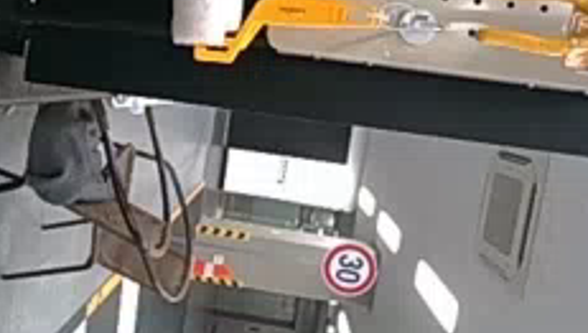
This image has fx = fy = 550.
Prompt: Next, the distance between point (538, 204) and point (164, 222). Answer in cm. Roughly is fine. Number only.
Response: 210

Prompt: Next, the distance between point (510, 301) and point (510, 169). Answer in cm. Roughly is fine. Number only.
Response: 74

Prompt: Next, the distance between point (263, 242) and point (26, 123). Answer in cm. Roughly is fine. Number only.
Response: 349

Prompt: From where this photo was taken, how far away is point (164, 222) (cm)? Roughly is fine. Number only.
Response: 173

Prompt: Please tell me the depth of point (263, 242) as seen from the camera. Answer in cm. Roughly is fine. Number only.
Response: 542

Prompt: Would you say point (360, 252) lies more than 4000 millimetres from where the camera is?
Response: yes

